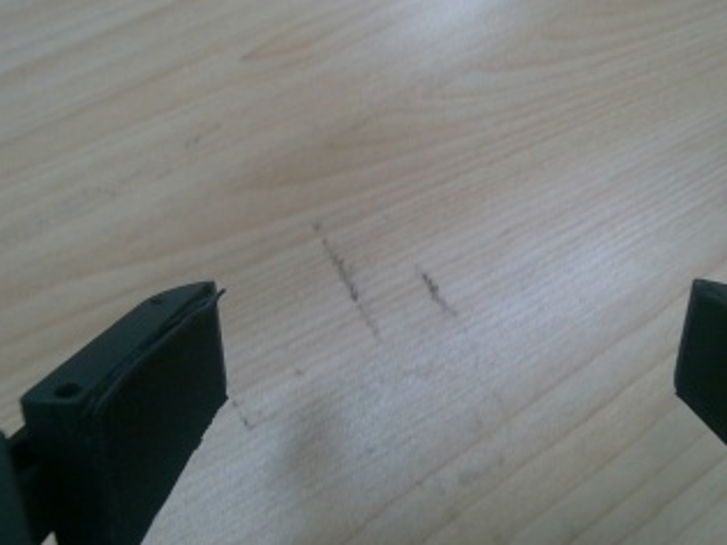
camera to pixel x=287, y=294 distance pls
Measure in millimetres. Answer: Around 151 millimetres.
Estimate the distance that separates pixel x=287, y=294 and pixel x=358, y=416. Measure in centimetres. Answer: Around 4.2 centimetres.
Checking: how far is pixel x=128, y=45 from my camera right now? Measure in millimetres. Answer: Around 203 millimetres.
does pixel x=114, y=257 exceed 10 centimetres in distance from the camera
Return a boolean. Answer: True
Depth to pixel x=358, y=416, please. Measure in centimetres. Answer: Around 13.4 centimetres.
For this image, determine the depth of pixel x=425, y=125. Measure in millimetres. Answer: Around 173 millimetres.
